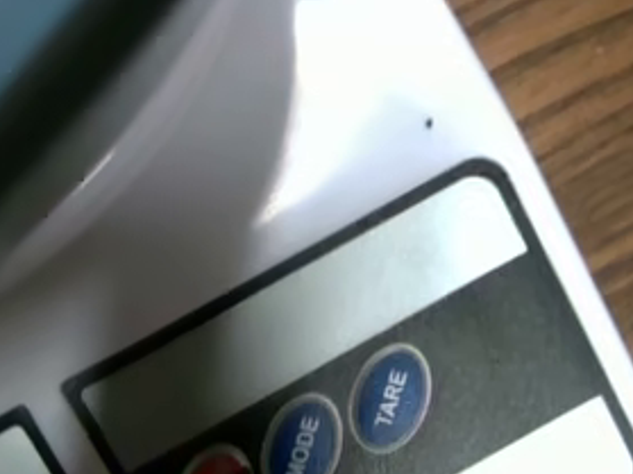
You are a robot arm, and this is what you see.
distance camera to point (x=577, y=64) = 5.2 in
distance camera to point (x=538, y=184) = 4.2 in
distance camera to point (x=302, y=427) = 4.1 in
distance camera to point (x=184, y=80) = 3.9 in
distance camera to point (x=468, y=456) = 4.2 in
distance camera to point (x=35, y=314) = 3.8 in
